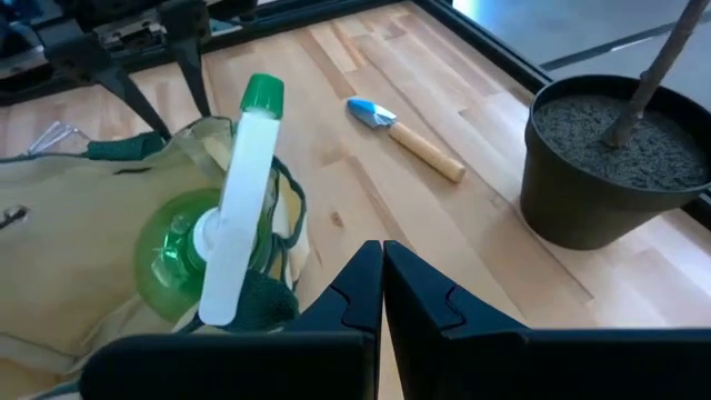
Tell me the along-axis distance from the gripper's tips to the handle seen at (440,161).
a: 24.5 centimetres
b: 41.6 centimetres
Answer: a
Tell me the along-axis distance from the gripper's tips to the dark plant pot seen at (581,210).
a: 13.3 centimetres
b: 24.5 centimetres
c: 3.9 centimetres
d: 7.2 centimetres
Answer: a
Tell me the along-axis distance from the gripper's tips to the small trowel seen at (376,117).
a: 16.9 centimetres
b: 5.0 centimetres
c: 9.2 centimetres
d: 31.0 centimetres
Answer: d
I need to line up with the handle seen at (440,161). How far sideways?
a: 7.3 centimetres to the left
b: 7.3 centimetres to the right
Answer: b
Estimate the left/right move needed to align the gripper with the dark plant pot.
a: 14.6 centimetres to the right
b: 14.6 centimetres to the left
Answer: a
